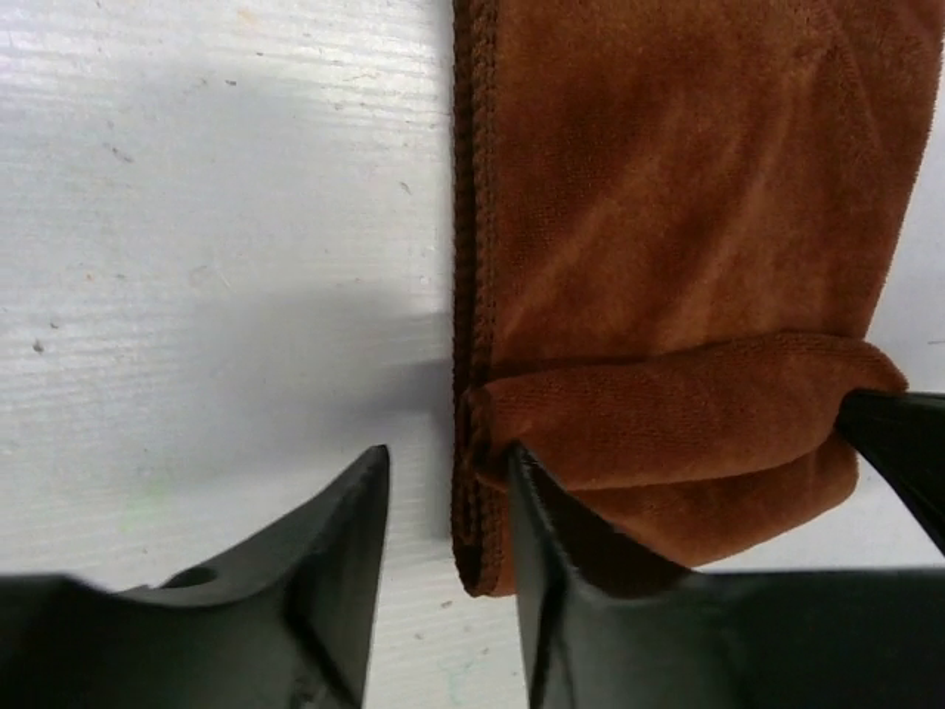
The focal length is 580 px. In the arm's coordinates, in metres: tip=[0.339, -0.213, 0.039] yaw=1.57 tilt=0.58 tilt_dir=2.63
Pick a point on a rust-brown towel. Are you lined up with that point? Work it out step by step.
Rust-brown towel: pixel (687, 170)
Where the gripper would land: (426, 411)
Error right in the image ≈ 0.073 m
Error up in the image ≈ 0.069 m
Image right, in the arm's axes = (cos(yaw), sin(yaw)) = (cos(1.57), sin(1.57)) = (0.001, 1.000)
Image up, in the arm's axes = (-sin(yaw), cos(yaw)) = (-1.000, 0.001)
Move = error right * image right + error up * image up = 0.073 * (0.001, 1.000) + 0.069 * (-1.000, 0.001) = (-0.069, 0.073) m
Goal = tip + move = (0.339, -0.213) + (-0.069, 0.073) = (0.270, -0.140) m
Length of the move = sqrt((-0.069)^2 + 0.073^2) = 0.100 m
Lined up (within 0.02 m)? 0.100 >= 0.02, so no
